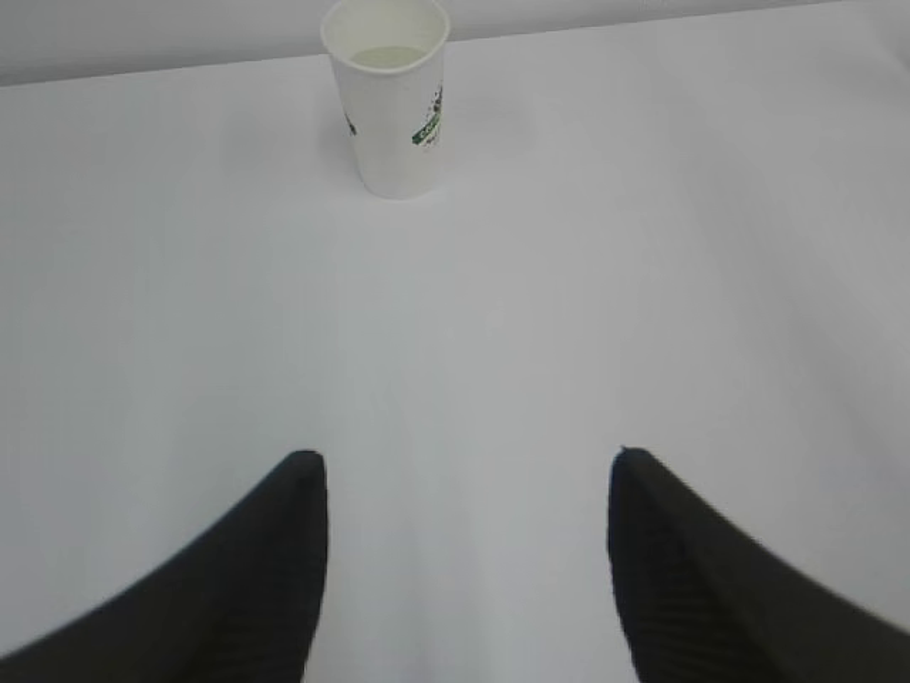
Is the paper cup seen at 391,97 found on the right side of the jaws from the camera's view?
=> No.
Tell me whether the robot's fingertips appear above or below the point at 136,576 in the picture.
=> Above.
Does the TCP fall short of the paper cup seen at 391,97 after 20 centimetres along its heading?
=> Yes.
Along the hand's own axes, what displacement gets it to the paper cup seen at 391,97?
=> 4.3 centimetres to the left, 4.5 centimetres up, 34.3 centimetres forward.
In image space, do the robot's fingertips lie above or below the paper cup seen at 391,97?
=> Below.
